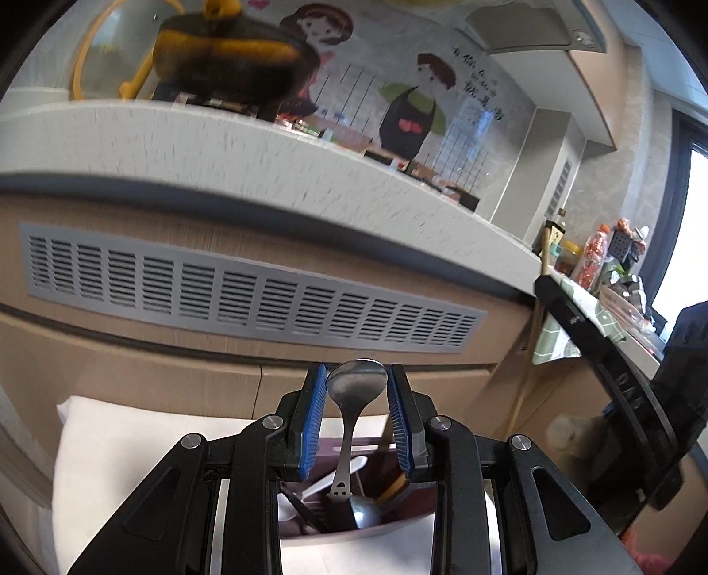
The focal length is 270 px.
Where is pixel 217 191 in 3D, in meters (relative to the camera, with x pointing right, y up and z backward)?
(-0.091, 0.071, -0.154)

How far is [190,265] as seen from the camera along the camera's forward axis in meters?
0.195

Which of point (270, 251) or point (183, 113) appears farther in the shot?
point (270, 251)

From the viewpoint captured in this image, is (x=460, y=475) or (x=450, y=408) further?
(x=450, y=408)

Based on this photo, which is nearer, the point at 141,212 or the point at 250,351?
the point at 141,212

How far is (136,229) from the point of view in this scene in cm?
16.0

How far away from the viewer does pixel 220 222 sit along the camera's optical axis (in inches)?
7.38

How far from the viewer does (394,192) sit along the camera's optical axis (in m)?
0.199

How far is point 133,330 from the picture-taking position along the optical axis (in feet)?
0.649

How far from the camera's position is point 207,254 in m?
0.195

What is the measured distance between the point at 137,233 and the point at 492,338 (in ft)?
1.629

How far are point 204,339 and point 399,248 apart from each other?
0.689ft

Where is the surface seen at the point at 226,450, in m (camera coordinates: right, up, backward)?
(-0.037, -0.043, -0.063)

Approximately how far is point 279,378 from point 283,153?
239mm

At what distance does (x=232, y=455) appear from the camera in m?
0.061

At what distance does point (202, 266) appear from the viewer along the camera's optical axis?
0.199m

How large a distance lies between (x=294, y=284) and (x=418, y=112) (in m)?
0.772

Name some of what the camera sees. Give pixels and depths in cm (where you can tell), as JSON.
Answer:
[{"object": "metal spoon", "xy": [351, 398], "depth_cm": 11.8}, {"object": "purple utensil holder", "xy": [349, 524], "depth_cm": 16.7}, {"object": "grey vent grille", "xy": [247, 301], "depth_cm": 23.2}, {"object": "white table", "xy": [110, 451]}, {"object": "kitchen counter", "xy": [221, 146], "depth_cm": 13.8}]
